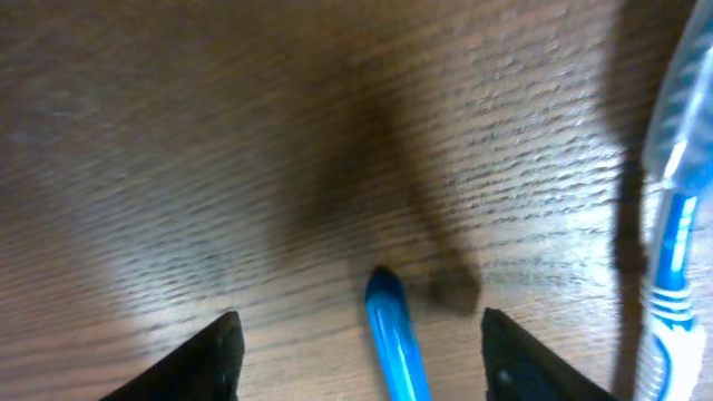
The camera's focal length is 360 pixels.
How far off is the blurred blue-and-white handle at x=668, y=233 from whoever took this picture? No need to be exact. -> ~8 cm.
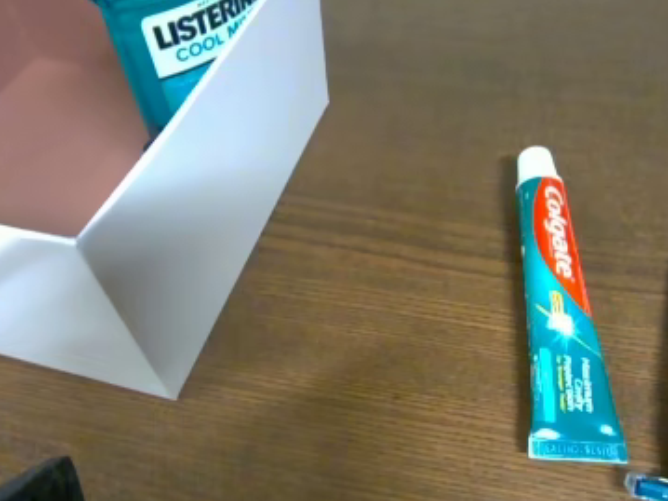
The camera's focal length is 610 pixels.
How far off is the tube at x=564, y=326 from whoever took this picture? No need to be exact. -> ~22 cm.
